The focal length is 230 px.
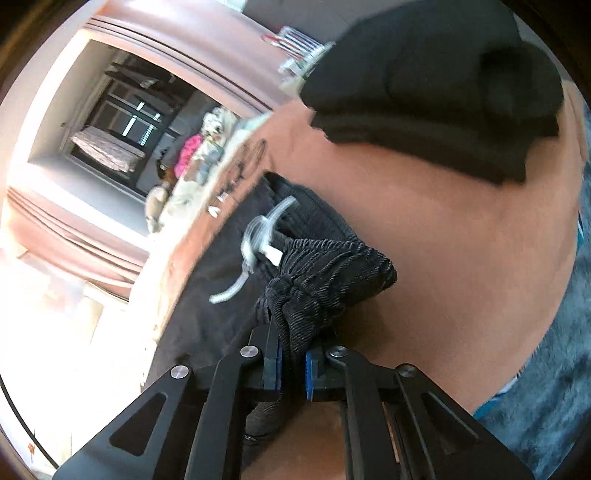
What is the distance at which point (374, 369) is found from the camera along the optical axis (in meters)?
0.072

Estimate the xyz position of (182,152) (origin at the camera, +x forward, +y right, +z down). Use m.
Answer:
(1.572, -0.860, -0.766)

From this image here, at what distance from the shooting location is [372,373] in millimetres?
67

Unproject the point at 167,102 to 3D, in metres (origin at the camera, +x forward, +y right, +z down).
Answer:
(1.424, -1.018, -1.209)

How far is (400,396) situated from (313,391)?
0.096 feet

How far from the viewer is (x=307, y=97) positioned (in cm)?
24.4

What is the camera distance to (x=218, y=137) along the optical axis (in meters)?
1.418

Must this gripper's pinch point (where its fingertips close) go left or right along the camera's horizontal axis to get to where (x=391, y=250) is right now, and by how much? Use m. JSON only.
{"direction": "right", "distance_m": 0.064}

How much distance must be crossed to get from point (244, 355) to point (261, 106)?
5.241 feet

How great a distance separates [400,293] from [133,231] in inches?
74.23

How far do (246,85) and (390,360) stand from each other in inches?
64.72

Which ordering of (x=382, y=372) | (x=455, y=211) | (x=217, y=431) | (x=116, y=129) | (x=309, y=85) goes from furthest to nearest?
(x=116, y=129)
(x=309, y=85)
(x=455, y=211)
(x=382, y=372)
(x=217, y=431)

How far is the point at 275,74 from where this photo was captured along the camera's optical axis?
126.0 cm

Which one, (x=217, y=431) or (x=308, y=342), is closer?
(x=217, y=431)

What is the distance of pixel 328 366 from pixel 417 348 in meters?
0.059

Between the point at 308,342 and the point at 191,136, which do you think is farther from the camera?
the point at 191,136

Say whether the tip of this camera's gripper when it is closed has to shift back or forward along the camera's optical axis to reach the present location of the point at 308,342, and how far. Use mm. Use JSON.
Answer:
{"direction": "back", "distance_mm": 39}

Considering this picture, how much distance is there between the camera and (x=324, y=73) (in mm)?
204

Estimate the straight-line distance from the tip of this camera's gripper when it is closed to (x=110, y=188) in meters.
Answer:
2.577

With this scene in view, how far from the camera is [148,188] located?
2.161m

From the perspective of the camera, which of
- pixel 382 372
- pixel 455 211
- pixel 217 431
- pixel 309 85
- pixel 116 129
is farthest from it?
pixel 116 129

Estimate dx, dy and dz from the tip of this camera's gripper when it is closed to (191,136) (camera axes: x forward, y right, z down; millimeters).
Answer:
(1420, -789, -921)

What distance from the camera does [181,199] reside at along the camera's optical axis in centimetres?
148.5

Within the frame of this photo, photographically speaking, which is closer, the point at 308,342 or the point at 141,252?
the point at 308,342

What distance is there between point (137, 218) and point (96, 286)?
2.311ft

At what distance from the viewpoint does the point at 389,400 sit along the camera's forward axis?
0.064m

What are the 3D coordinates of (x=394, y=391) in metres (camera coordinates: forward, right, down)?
(0.063, 0.034, 0.047)
